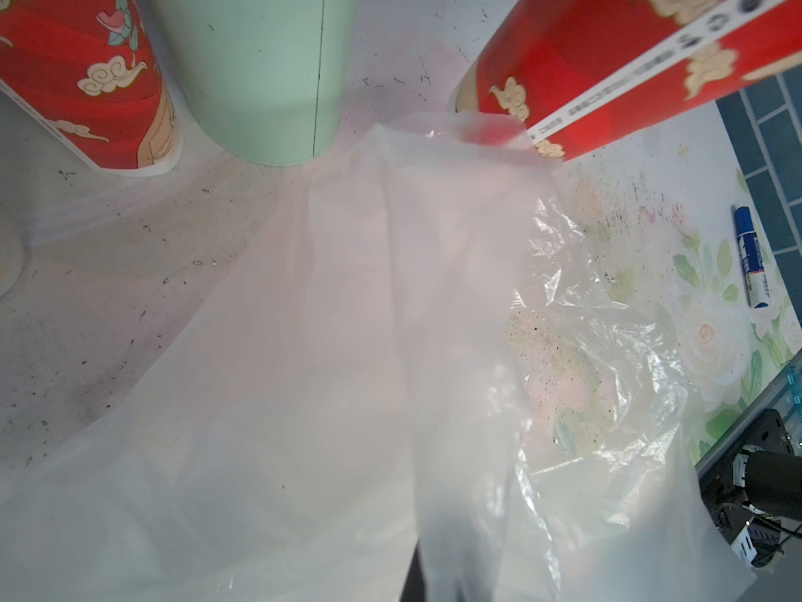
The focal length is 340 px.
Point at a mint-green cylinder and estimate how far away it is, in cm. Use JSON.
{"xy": [261, 55], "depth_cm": 16.4}
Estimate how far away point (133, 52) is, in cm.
15.0
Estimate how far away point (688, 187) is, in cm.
44.3
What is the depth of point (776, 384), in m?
0.46
